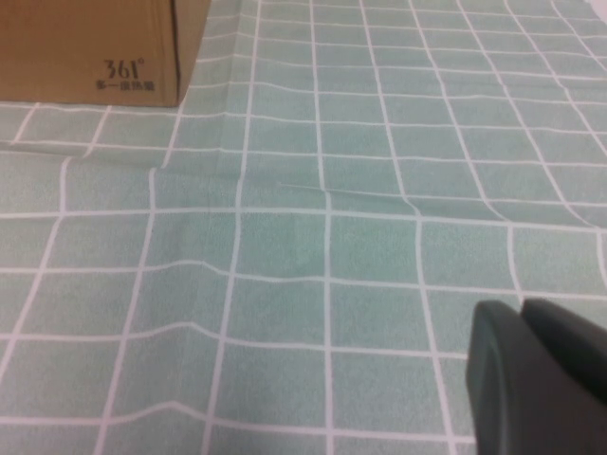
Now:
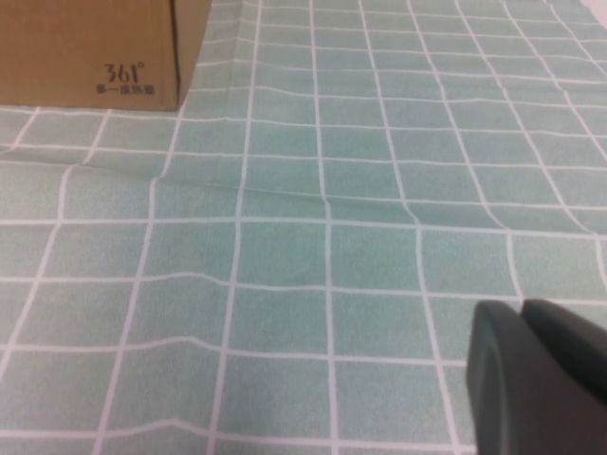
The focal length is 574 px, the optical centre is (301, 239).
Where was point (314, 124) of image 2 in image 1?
[314, 120]
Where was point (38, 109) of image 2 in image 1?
[37, 104]
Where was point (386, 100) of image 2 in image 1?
[386, 97]
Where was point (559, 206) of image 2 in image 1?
[559, 202]
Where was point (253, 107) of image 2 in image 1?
[254, 102]
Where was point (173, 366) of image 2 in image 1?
[172, 355]
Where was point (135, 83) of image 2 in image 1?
[135, 79]
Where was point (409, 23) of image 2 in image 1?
[409, 18]
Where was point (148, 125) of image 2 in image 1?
[150, 120]
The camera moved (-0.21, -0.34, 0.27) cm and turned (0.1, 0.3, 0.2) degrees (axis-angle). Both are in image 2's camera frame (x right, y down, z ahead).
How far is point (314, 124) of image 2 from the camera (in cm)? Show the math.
In image 1: (314, 120)
Lens distortion: small
With the camera's turn undone = (314, 120) rotated by (-0.1, -0.3, -0.2) degrees = (311, 121)
Disparity in x = 311 - 314 = -3 px, too small to triangulate
Depth by eye: about 39.1 cm
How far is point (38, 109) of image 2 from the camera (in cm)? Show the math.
In image 1: (37, 104)
Lens distortion: small
With the camera's turn undone = (37, 104) rotated by (-0.1, -0.3, -0.2) degrees = (33, 106)
Disparity in x = 33 - 38 = -5 px, too small to triangulate
Depth by eye: about 38.6 cm
